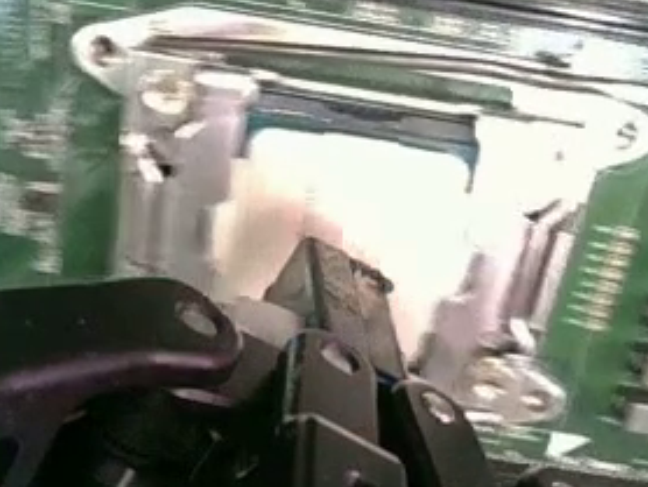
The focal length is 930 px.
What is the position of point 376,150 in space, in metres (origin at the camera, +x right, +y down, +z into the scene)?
(0.009, -0.016, 0.168)

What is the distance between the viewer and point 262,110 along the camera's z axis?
16.7 cm

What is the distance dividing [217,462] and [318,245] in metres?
0.058

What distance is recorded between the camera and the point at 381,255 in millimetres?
175

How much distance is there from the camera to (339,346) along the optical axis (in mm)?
130

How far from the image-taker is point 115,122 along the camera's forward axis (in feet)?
0.570

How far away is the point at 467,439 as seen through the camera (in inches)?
4.89

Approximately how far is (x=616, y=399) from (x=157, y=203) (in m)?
0.103

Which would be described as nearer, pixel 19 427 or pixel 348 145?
pixel 19 427

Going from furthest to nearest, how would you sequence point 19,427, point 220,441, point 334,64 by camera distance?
1. point 334,64
2. point 220,441
3. point 19,427

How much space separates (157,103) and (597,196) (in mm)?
84

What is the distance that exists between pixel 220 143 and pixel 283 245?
0.022 meters

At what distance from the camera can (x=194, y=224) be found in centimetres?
17.3

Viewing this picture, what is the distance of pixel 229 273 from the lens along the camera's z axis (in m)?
0.177

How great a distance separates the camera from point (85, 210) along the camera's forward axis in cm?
18.0

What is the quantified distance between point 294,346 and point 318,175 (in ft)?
0.179

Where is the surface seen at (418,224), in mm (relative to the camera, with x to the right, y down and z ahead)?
(17, -3, 173)

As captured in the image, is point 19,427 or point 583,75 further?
point 583,75

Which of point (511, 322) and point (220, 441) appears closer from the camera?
point (220, 441)

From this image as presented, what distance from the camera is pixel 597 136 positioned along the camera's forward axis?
0.174 metres

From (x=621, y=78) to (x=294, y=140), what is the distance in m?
0.059

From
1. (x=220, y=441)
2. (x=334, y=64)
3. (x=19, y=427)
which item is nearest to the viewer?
(x=19, y=427)

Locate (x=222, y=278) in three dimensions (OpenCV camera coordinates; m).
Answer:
(-0.020, 0.007, 0.177)
